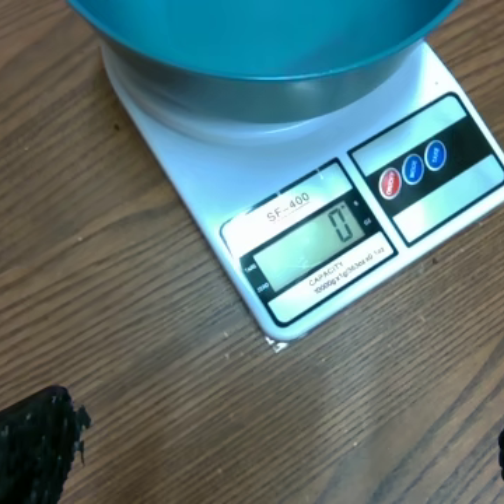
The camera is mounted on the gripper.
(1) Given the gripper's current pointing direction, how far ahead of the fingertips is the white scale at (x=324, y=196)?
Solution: About 137 millimetres.
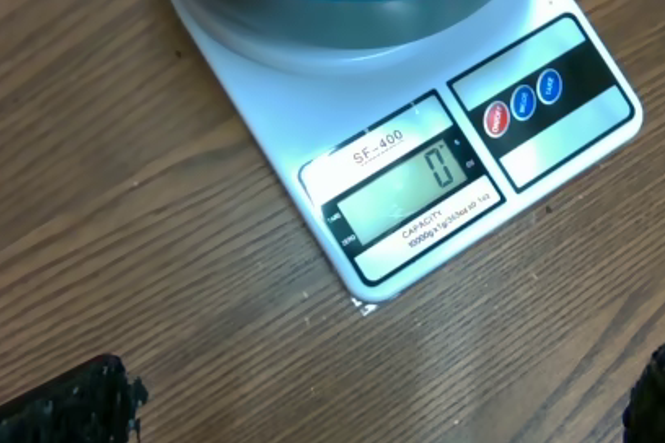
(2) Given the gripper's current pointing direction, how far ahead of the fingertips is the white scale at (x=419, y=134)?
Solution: About 137 millimetres.
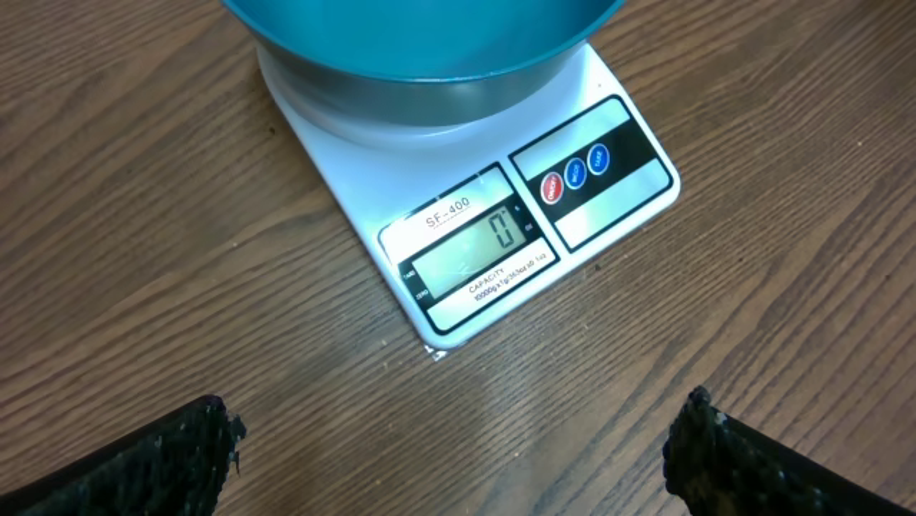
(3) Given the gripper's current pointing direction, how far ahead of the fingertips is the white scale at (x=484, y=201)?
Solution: About 137 millimetres.
